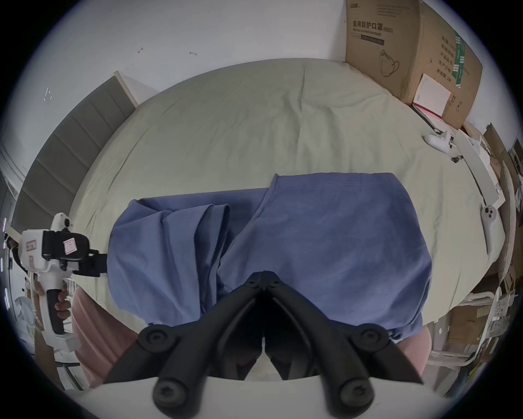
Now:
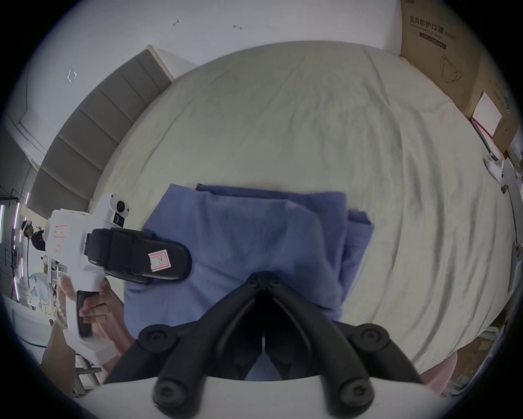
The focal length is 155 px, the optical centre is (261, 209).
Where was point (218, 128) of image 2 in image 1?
[162, 153]
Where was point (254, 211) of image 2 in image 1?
[174, 209]
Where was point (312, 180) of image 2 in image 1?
[216, 182]
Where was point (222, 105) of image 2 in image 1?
[168, 133]
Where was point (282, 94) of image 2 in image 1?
[210, 119]
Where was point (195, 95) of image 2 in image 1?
[150, 124]
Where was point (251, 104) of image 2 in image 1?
[187, 131]
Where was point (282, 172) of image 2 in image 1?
[197, 180]
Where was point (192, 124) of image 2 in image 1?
[145, 150]
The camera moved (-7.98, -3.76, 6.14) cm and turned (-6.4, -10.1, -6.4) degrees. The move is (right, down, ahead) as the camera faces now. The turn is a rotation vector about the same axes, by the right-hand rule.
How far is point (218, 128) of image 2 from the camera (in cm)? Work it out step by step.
Match in image 1: (162, 153)
Lens distortion: too large to triangulate
Depth ≈ 25.1 cm
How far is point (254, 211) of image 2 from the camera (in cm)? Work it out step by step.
Match in image 1: (174, 209)
Lens distortion: too large to triangulate
Depth ≈ 15.5 cm
